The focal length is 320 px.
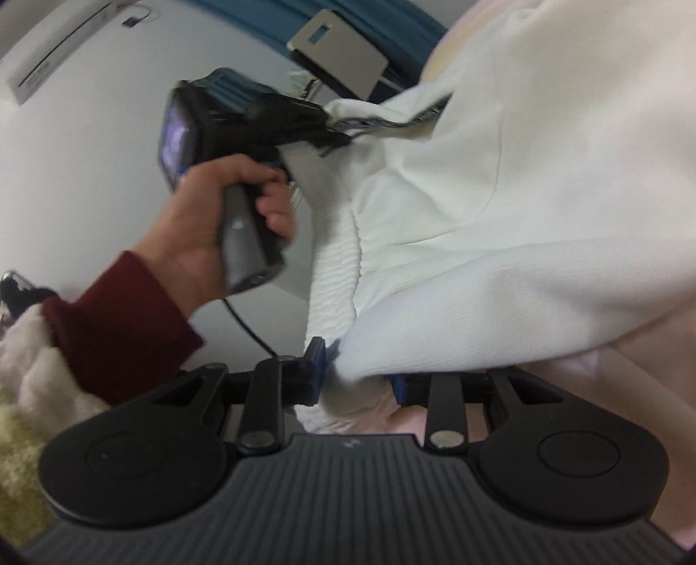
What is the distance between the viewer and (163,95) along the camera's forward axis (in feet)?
4.403

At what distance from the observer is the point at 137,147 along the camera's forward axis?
125.7 centimetres

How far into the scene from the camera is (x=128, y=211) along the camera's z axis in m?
1.227

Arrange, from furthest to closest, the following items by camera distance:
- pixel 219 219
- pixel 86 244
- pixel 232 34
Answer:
pixel 232 34 → pixel 86 244 → pixel 219 219

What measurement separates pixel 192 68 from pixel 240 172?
182.9cm

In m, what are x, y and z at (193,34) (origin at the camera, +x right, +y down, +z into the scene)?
(-1.010, -1.517, 1.431)

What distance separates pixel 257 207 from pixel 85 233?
1439mm

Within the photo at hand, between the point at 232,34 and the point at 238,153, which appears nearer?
the point at 238,153

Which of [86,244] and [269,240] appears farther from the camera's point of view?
[86,244]

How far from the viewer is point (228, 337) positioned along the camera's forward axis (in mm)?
1330

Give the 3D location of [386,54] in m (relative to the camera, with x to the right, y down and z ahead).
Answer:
(0.182, -1.225, 1.493)

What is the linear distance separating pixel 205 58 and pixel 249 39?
338mm

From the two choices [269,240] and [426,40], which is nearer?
[269,240]

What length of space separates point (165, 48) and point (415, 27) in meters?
1.452

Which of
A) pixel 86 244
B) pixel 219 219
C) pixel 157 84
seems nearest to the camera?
pixel 219 219

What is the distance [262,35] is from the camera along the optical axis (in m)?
1.575

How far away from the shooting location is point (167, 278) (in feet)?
0.733

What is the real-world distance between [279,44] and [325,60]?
0.943 meters

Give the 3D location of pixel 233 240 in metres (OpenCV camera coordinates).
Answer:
(-0.098, -0.028, 0.251)

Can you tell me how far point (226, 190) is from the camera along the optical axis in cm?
25.2

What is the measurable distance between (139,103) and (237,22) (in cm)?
82.4

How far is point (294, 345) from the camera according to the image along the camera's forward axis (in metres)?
1.503

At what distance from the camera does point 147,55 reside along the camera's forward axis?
1.288 meters
